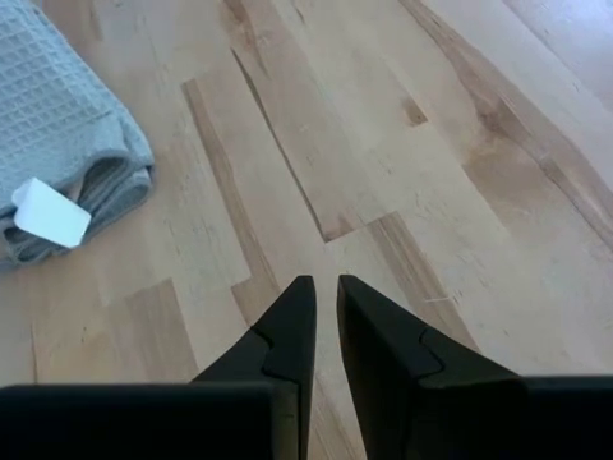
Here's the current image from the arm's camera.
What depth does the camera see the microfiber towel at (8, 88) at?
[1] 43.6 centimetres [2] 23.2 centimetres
2
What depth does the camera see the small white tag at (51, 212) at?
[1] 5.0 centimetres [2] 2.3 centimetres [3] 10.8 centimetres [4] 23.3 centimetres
4
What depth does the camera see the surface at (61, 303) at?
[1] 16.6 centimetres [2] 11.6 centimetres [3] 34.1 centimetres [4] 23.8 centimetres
4
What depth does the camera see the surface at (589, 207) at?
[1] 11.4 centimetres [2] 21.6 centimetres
2
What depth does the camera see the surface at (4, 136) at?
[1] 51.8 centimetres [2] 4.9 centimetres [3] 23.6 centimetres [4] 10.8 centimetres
3
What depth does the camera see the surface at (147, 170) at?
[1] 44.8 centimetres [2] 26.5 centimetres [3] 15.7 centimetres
2
